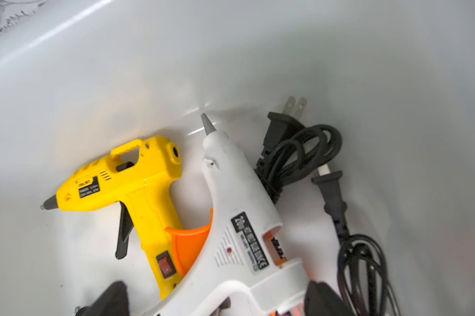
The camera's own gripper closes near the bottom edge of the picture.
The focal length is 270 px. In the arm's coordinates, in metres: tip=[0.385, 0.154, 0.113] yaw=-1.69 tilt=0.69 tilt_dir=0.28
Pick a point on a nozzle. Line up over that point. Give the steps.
Nozzle: at (205, 119)
Spot straight below the gripper: (248, 265)
Offset right in the picture ≈ -0.042 m
Offset up in the picture ≈ 0.083 m
Picture right, in the arm's axes = (cos(yaw), sin(yaw)) = (cos(-1.69), sin(-1.69)) = (-0.119, -0.993)
Picture up, in the arm's axes = (-sin(yaw), cos(yaw)) = (0.993, -0.119)
Move = offset right × picture right + offset up × picture up = -0.042 × (-0.119, -0.993) + 0.083 × (0.993, -0.119) = (0.087, 0.032) m
New position = tip + move = (0.385, 0.154) + (0.087, 0.032) = (0.472, 0.186) m
Distance to move = √(0.087² + 0.032²) = 0.093 m
Already lined up (within 0.02 m)? 0.093 ≥ 0.02, so no
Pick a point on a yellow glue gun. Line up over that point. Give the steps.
Yellow glue gun: at (109, 181)
Spot straight below the gripper: (248, 265)
Offset right in the picture ≈ -0.113 m
Offset up in the picture ≈ 0.040 m
Picture right, in the arm's axes = (cos(yaw), sin(yaw)) = (cos(-1.69), sin(-1.69)) = (-0.119, -0.993)
Picture up, in the arm's axes = (-sin(yaw), cos(yaw)) = (0.993, -0.119)
Move = offset right × picture right + offset up × picture up = -0.113 × (-0.119, -0.993) + 0.040 × (0.993, -0.119) = (0.053, 0.107) m
New position = tip + move = (0.385, 0.154) + (0.053, 0.107) = (0.438, 0.261) m
Distance to move = √(0.053² + 0.107²) = 0.119 m
Already lined up (within 0.02 m)? 0.119 ≥ 0.02, so no
